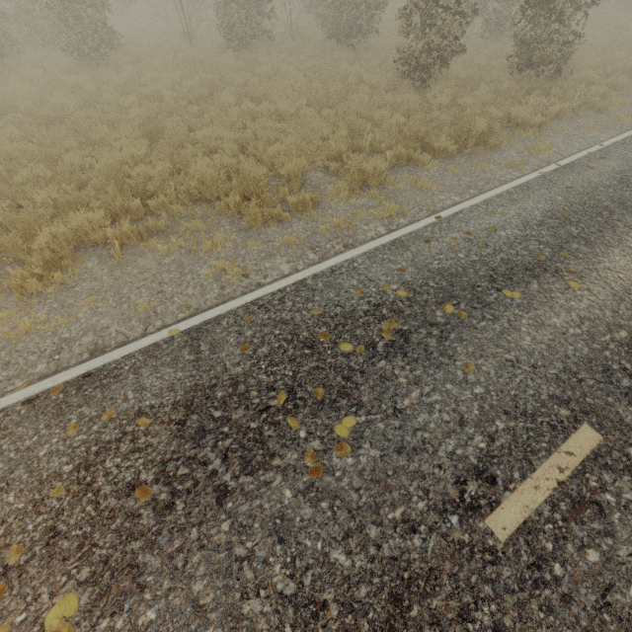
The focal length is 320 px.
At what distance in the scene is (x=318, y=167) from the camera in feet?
25.2

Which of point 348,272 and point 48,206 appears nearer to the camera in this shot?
point 348,272

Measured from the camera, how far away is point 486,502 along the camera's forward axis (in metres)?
2.66

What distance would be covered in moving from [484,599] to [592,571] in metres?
0.88

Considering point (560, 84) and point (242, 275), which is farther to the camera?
point (560, 84)

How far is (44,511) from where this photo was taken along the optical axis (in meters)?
2.71

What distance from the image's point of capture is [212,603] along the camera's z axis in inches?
89.3

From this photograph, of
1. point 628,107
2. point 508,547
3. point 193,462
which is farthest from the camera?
point 628,107

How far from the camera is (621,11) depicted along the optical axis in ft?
80.4

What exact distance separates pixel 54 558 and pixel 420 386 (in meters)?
3.49

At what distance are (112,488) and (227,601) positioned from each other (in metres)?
1.40

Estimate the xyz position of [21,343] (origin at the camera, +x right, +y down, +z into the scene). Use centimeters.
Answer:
(-394, 36, 422)

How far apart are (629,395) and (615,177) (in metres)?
5.81

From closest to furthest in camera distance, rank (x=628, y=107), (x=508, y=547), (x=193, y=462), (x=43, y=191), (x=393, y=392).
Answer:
(x=508, y=547), (x=193, y=462), (x=393, y=392), (x=43, y=191), (x=628, y=107)

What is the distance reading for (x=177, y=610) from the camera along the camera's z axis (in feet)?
7.38

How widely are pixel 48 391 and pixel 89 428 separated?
2.71 feet

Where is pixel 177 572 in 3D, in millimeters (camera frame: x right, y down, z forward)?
(-1050, 1940, 2393)

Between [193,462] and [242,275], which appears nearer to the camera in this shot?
[193,462]

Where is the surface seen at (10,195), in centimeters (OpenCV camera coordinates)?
(-663, -262, 685)

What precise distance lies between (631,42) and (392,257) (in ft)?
74.4

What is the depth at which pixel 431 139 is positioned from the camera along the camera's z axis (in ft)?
27.0

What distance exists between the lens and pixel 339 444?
2975 mm

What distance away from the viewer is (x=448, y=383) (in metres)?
3.41
